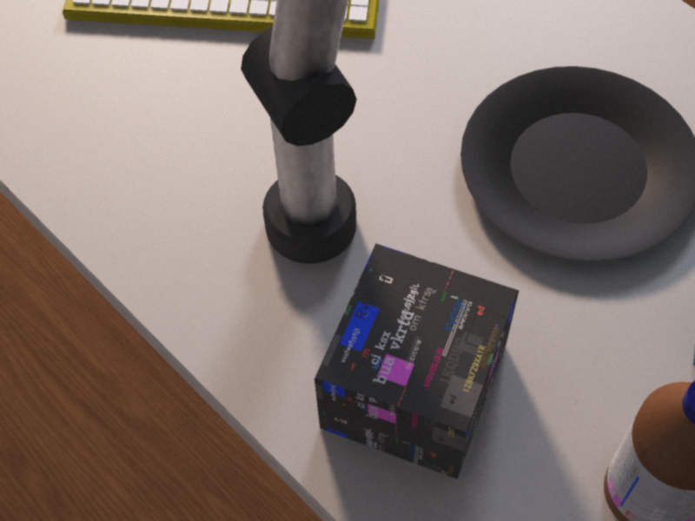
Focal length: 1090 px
Input: how much behind the box at <414, 359> is the plate at <580, 163>
a. 19.0 centimetres
b. 1.9 centimetres
c. 8.8 centimetres
d. 4.0 centimetres
Output: a
Input: Need to know how much deeper the point at <175, 459> is than the point at <287, 115>.
a. 38.2 centimetres
b. 62.1 centimetres
c. 101.0 centimetres
Output: c
Input: How far is the point at <415, 5> from where the picture was taken?
a. 74.0 centimetres
b. 105.2 centimetres
Output: b
Input: So how far away from us is the point at <622, 520> in this picture?
a. 115.8 centimetres
b. 78.6 centimetres
Output: b
Input: Depth estimate for the point at <381, 192>, please.
a. 94.2 centimetres
b. 42.9 centimetres
Output: a
Input: I need to know: is the point at <342, 161> over 40 centimetres from the camera?
a. Yes
b. No
Output: a
